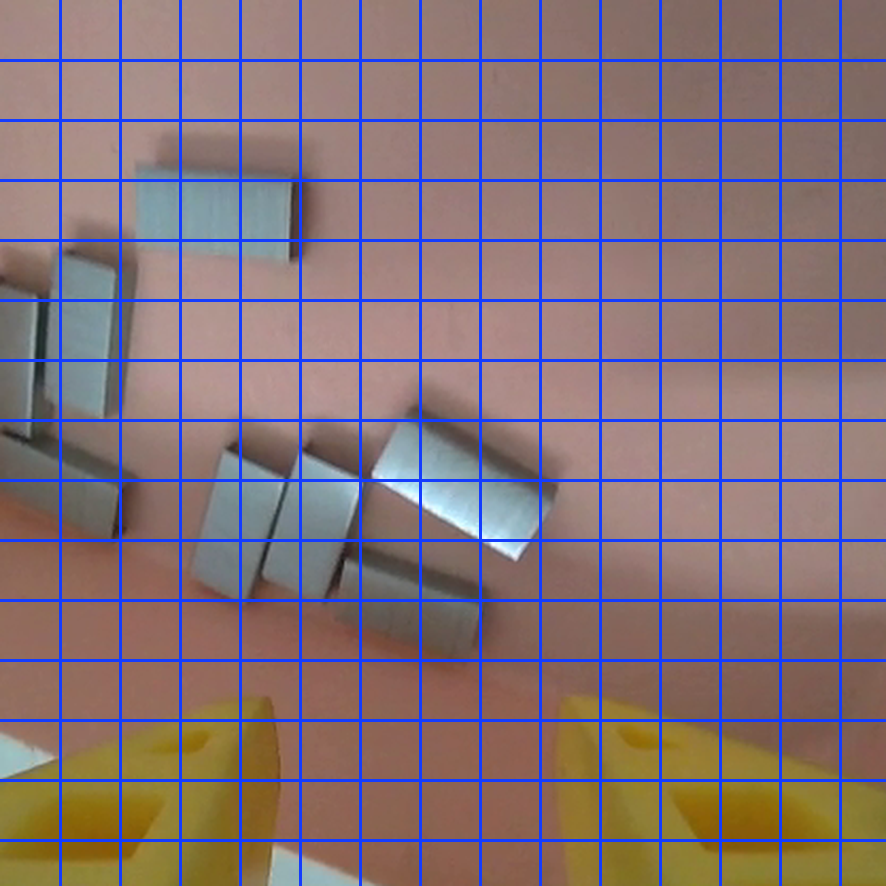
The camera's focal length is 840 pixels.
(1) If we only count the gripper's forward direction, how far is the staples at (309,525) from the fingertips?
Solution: 5.4 cm or so.
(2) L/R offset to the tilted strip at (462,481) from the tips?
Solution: About 0.8 cm to the right, I think.
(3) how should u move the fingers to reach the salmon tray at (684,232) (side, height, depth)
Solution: 3.9 cm to the right, 4.5 cm up and 5.0 cm forward, gripper frame.
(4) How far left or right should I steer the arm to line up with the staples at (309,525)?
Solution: 1.7 cm to the left.
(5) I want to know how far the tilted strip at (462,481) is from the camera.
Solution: Close to 13.3 cm.
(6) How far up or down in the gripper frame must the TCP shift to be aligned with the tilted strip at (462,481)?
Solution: That's 0.6 cm up, gripper frame.
